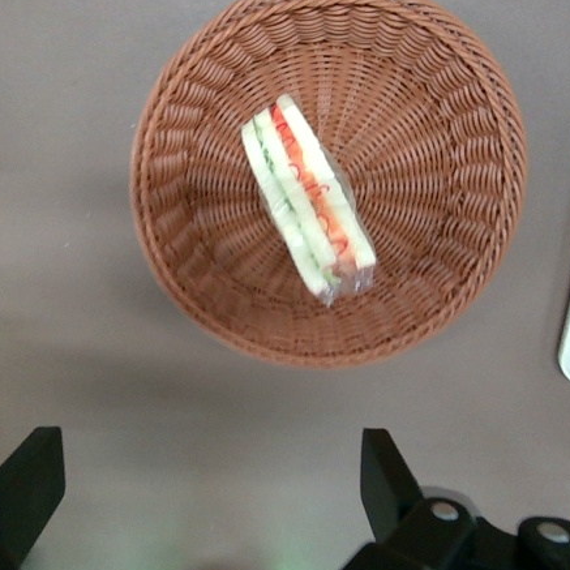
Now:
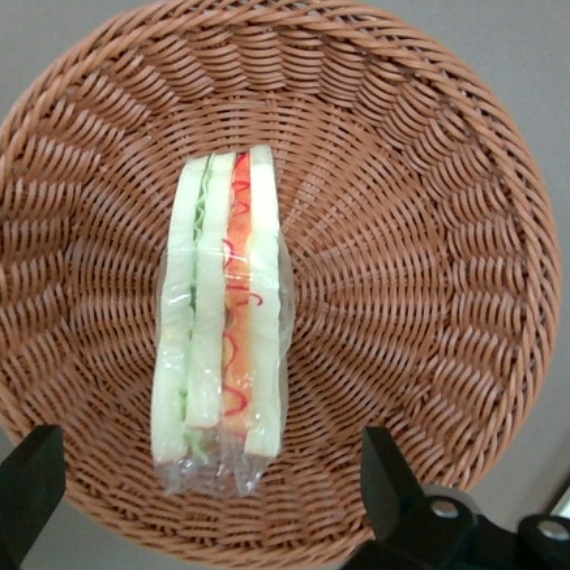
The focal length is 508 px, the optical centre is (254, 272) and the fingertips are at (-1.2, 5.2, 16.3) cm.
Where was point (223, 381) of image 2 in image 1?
[328, 239]
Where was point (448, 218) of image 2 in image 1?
[448, 112]
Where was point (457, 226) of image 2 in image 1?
[455, 117]
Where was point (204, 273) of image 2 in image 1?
[288, 188]
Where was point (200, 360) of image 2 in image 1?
[311, 234]
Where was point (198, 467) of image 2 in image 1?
[337, 287]
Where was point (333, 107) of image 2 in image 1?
[358, 49]
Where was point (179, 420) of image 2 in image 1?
[316, 269]
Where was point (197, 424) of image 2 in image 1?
[326, 265]
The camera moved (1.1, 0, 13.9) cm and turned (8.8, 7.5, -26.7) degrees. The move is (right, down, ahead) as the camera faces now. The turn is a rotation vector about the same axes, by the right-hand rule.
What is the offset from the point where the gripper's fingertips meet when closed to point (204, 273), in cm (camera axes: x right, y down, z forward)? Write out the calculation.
Match in image 1: (288, 188)
Lens distortion: small
Without the rotation = (288, 188) rotated by (-8.8, -7.5, 26.7) degrees = (240, 273)
Disparity in x = 240 - 204 = 36 px
Pixels from centre = 240 - 254 = -14 px
Depth = (focal length · move right - pixels from centre · move ahead) / disparity = (508 · 1.1 - (-14) · 13.9) / 36 = (558.8 - (-194.6)) / 36 = 753.4 / 36 = 20.9 cm
Right of the camera = (x - centre x) · depth / focal length = (204 - 254) · 20.9 / 508 = -2.1 cm
Down from the camera = (y - centre y) · depth / focal length = (273 - 272) · 20.9 / 508 = 0.0 cm
From the fingertips = (right, down, depth) - fingertips = (-2.1, 0.0, 20.9) - (-1.2, 5.2, 16.3) = (-0.9, -5.2, 4.6) cm
Would closing now pinch that exact spot? no
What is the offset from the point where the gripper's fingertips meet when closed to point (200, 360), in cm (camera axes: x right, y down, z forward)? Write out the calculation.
Match in image 1: (311, 234)
Lens distortion: small
Without the rotation = (311, 234) rotated by (-8.8, -7.5, 26.7) degrees = (240, 324)
Disparity in x = 240 - 200 = 40 px
Pixels from centre = 240 - 254 = -14 px
Depth = (focal length · move right - pixels from centre · move ahead) / disparity = (508 · 1.1 - (-14) · 13.9) / 40 = (558.8 - (-194.6)) / 40 = 753.4 / 40 = 18.8 cm
Right of the camera = (x - centre x) · depth / focal length = (200 - 254) · 18.8 / 508 = -2.0 cm
Down from the camera = (y - centre y) · depth / focal length = (360 - 272) · 18.8 / 508 = 3.3 cm
From the fingertips = (right, down, depth) - fingertips = (-2.0, 3.3, 18.8) - (-1.2, 5.2, 16.3) = (-0.8, -1.9, 2.5) cm
Would closing now pinch that exact spot? no
